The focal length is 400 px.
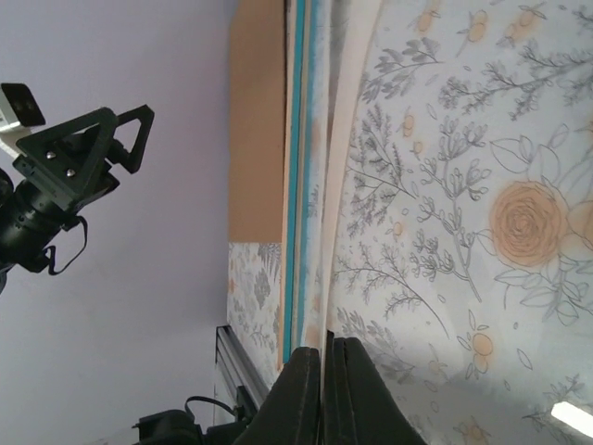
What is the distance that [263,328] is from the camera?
1.782 feet

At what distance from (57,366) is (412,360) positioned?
2.322ft

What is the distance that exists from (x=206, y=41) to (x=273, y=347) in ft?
1.845

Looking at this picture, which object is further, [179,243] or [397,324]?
[179,243]

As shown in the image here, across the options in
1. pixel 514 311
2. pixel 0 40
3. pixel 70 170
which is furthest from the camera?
pixel 0 40

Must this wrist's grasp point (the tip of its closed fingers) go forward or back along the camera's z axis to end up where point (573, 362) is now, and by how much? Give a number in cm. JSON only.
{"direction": "forward", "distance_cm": 5.9}

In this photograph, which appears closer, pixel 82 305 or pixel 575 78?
pixel 575 78

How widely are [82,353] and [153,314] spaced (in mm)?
135

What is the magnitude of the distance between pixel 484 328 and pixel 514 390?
0.101 feet

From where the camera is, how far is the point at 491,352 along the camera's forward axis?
0.629 ft

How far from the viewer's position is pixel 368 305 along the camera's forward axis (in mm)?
297

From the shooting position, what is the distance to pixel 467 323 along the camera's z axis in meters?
0.206

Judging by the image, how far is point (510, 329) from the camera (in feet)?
0.597

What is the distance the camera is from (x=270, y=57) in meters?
0.518

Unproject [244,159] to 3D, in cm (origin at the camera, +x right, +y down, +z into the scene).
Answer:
(-8.3, -10.0, 64.0)

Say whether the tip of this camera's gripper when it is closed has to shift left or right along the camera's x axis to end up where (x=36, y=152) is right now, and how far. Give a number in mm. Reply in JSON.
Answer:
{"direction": "left", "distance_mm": 227}

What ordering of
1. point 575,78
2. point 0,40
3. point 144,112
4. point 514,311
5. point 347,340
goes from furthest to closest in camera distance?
point 0,40 > point 144,112 > point 514,311 > point 575,78 > point 347,340

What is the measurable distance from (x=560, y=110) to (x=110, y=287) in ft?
2.460

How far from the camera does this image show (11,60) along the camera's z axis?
25.11 inches

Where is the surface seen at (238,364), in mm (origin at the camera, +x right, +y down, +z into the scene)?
(-96, 238, 666)

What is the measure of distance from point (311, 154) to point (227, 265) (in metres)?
0.469

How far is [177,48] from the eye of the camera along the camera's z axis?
72.4cm

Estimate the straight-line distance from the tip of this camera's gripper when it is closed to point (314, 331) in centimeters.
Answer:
30.0

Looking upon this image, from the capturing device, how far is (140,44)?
0.701m

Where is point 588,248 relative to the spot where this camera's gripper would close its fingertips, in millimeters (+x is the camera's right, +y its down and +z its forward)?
(108, -24, 54)

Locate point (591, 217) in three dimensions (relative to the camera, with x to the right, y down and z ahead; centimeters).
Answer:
(11.5, -0.2, 14.8)
